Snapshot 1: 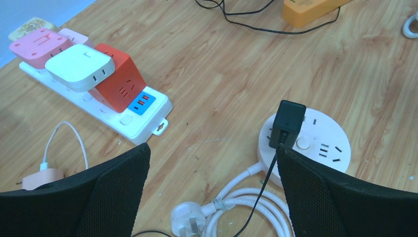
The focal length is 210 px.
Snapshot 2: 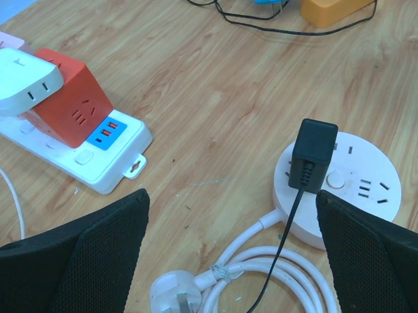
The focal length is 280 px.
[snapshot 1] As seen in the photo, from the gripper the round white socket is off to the right.
